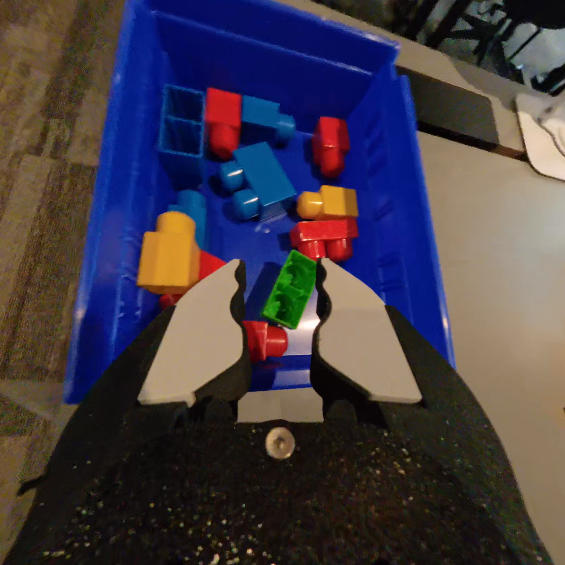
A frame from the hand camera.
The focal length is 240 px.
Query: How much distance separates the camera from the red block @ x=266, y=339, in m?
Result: 0.196 m, roughly.
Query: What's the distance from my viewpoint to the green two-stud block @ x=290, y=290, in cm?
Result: The green two-stud block @ x=290, y=290 sits about 20.1 cm away.
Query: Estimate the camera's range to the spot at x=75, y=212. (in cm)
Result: The depth is 92.3 cm.
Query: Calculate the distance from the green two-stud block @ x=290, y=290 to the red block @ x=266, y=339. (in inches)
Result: About 1.8 in, straight-line.
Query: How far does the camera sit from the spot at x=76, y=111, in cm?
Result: The depth is 100.4 cm.
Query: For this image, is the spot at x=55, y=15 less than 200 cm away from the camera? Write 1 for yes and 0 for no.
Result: 1
